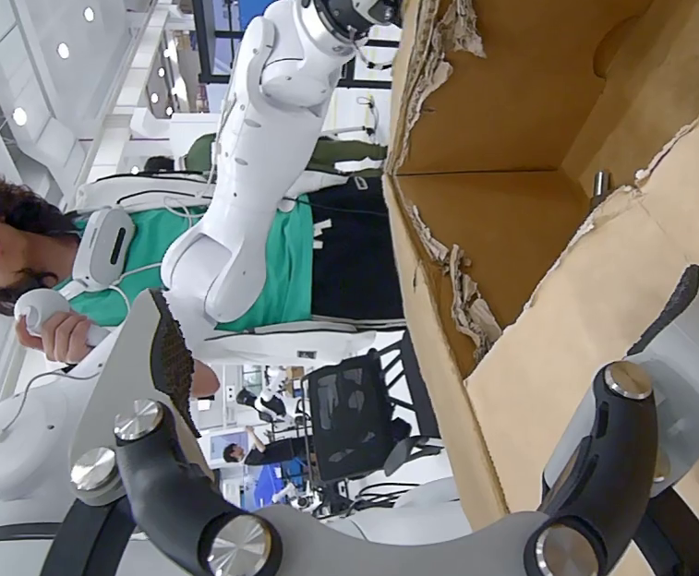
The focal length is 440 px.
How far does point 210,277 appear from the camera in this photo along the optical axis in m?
0.635

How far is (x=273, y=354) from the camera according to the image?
838mm

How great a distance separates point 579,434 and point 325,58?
465 millimetres

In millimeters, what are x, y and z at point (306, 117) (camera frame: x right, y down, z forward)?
(-56, -199, 521)

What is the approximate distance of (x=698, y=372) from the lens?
69 millimetres

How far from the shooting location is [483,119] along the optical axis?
0.299 metres

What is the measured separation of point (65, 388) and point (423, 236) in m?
0.442

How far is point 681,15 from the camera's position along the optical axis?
0.218m

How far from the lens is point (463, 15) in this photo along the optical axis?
23.3cm

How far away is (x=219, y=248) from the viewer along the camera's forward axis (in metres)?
0.630

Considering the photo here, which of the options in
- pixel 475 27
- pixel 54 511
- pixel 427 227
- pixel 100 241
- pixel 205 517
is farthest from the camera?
pixel 100 241

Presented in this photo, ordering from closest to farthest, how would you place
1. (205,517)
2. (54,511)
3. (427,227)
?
1. (205,517)
2. (427,227)
3. (54,511)

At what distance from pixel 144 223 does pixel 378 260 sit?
42.1cm

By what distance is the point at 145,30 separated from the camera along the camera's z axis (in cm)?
520.8

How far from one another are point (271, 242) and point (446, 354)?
2.156 feet

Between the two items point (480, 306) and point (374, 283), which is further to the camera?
point (374, 283)

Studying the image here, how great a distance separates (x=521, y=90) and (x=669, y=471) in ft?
0.908

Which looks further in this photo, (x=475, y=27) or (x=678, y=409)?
(x=475, y=27)

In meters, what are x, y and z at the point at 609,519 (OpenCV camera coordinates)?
(0.037, 0.034, 0.060)

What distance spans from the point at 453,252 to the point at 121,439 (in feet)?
0.749

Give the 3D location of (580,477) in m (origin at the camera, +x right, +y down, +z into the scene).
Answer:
(0.035, 0.030, 0.066)

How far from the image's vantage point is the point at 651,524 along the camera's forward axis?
0.078m

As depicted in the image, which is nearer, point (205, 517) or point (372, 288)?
point (205, 517)
